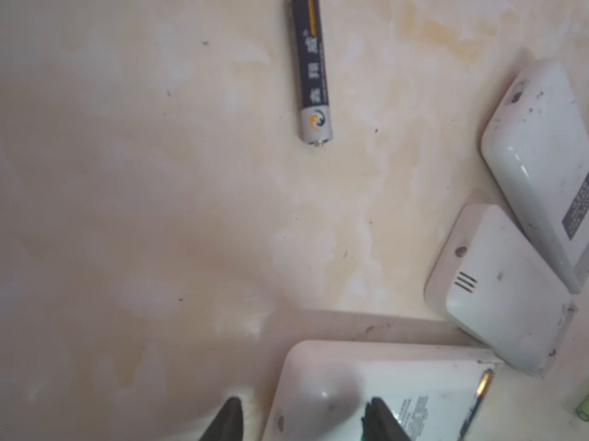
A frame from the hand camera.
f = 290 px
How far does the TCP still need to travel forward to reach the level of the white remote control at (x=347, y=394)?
approximately 5 mm
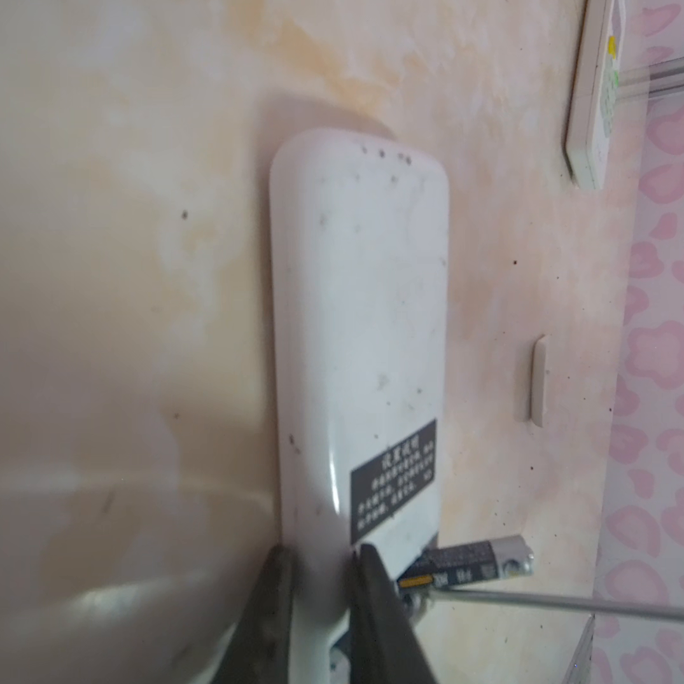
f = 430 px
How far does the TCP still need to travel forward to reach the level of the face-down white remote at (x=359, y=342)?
approximately 16 mm
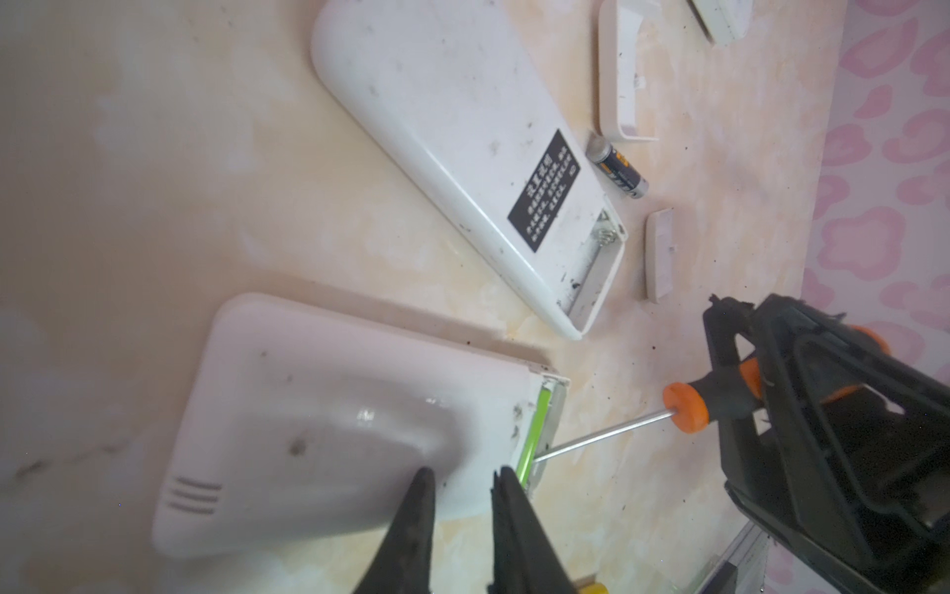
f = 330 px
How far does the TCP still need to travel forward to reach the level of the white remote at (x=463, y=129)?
approximately 39 mm
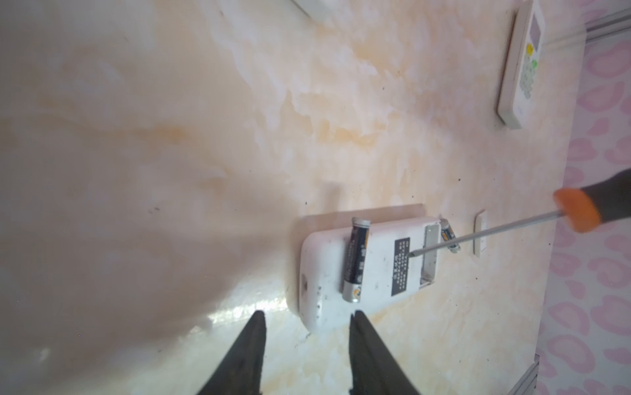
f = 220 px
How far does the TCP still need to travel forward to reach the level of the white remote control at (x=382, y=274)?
approximately 46 mm
